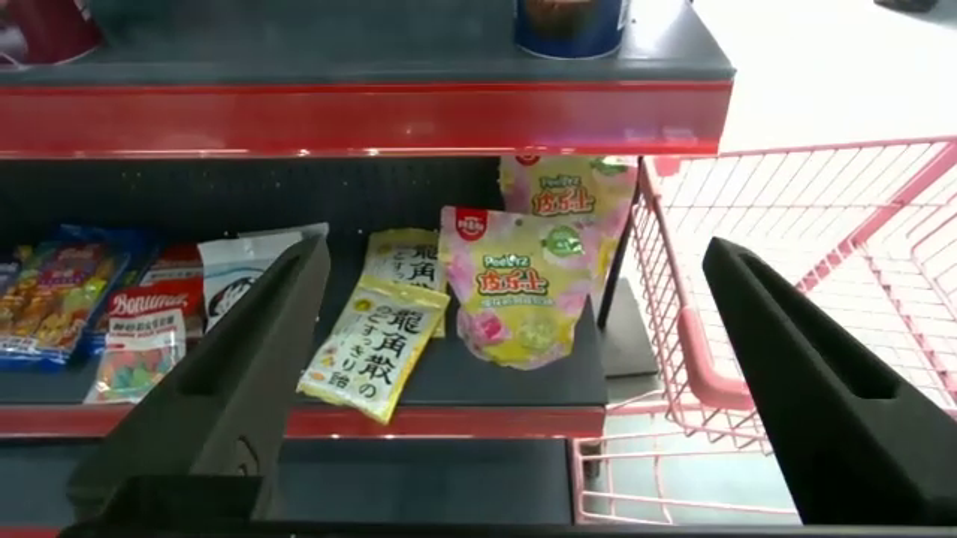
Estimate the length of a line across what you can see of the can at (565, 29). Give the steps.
Actual size ≈ 6.1 cm
Endpoints: (515, 29), (624, 29)
Size in pixels = 624 - 515 = 109 px
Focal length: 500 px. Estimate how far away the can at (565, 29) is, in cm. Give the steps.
Depth = focal length × actual size / size in pixels = 500 × 6.1 / 109 = 28.0 cm
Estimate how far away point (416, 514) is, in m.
0.884
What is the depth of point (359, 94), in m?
0.273
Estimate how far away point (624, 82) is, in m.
0.268
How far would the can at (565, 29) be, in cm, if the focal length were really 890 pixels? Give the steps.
Depth = focal length × actual size / size in pixels = 890 × 6.1 / 109 = 49.8 cm
